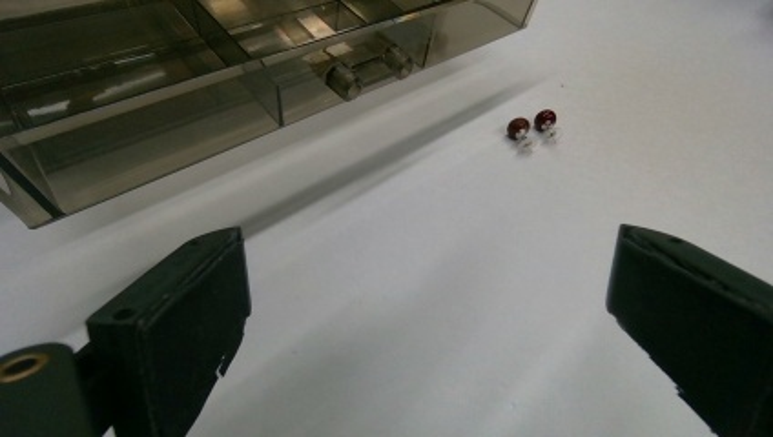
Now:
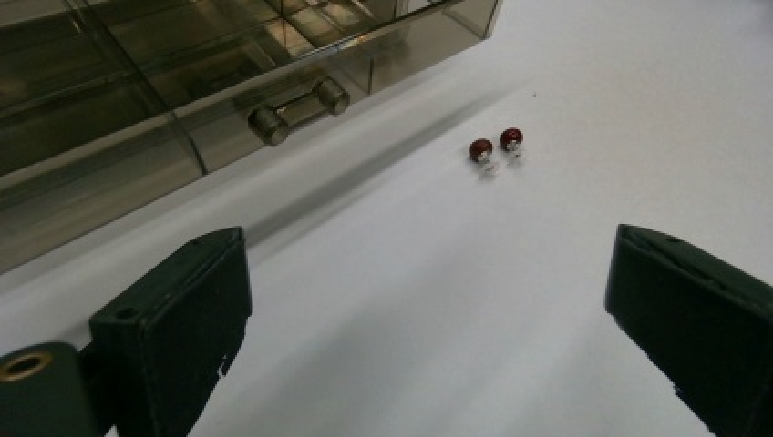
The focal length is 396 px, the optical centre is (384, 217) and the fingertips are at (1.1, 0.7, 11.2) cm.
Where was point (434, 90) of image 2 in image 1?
[470, 77]
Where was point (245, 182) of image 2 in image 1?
[300, 150]
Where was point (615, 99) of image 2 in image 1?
[636, 91]
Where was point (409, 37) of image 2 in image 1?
[445, 26]
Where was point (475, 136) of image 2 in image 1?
[512, 116]
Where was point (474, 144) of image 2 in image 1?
[513, 123]
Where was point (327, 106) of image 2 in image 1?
[393, 70]
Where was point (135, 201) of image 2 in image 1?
[218, 147]
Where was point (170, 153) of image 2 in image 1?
[248, 112]
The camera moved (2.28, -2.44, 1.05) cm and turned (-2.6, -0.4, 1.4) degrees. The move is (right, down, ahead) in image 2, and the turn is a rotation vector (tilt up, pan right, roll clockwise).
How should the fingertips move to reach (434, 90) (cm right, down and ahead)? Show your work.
Match in image 1: (470, 77)
Lens distortion: small
Without the rotation = (470, 77) rotated by (2.6, 0.4, -1.4) degrees = (471, 54)
Shift in x = 471 - 434 = 37 px
Pixels from centre = 471 - 384 = 87 px
Depth = (focal length * move right - pixels from centre * move ahead) / shift = (396 * 2.28 - 87 * 1.05) / 37 = (902.88 - 91.35) / 37 = 811.53 / 37 = 21.9 cm
Right of the camera = (x - centre x) * depth / focal length = (434 - 384) * 21.9 / 396 = 2.8 cm
Down from the camera = (y - centre y) * depth / focal length = (90 - 217) * 21.9 / 396 = -7.0 cm
From the fingertips = (right, down, depth) - fingertips = (2.8, -7.0, 21.9) - (1.1, 0.7, 11.2) = (1.7, -7.7, 10.7) cm
Would closing now pinch that exact spot? no
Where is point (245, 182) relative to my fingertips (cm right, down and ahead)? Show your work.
Match in image 1: (300, 150)
Lens distortion: small
Without the rotation = (300, 150) rotated by (2.6, 0.4, -1.4) degrees = (300, 134)
Shift in x = 300 - 245 = 55 px
Pixels from centre = 300 - 384 = -84 px
Depth = (focal length * move right - pixels from centre * move ahead) / shift = (396 * 2.28 - (-84) * 1.05) / 55 = (902.88 - (-88.2)) / 55 = 991.08 / 55 = 18.0 cm
Right of the camera = (x - centre x) * depth / focal length = (245 - 384) * 18.0 / 396 = -6.3 cm
Down from the camera = (y - centre y) * depth / focal length = (182 - 217) * 18.0 / 396 = -1.6 cm
From the fingertips = (right, down, depth) - fingertips = (-6.3, -1.6, 18.0) - (1.1, 0.7, 11.2) = (-7.4, -2.3, 6.8) cm
Would closing now pinch that exact spot? no
